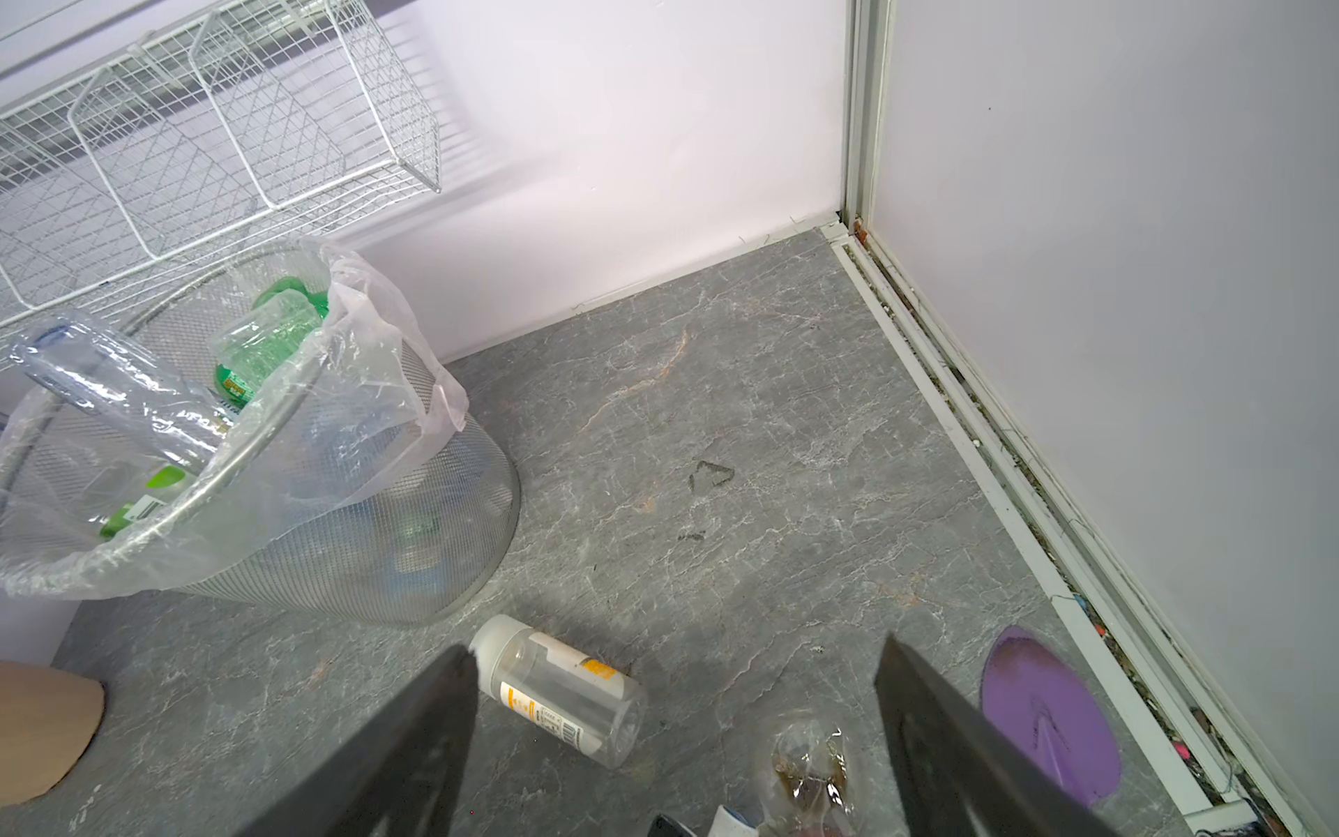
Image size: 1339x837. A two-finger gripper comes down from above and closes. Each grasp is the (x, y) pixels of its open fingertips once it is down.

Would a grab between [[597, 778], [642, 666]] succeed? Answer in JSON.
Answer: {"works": false, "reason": "off_balance"}

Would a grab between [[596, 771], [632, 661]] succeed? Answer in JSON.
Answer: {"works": false, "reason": "off_balance"}

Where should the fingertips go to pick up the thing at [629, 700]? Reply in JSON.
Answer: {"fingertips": [[533, 737], [578, 633]]}

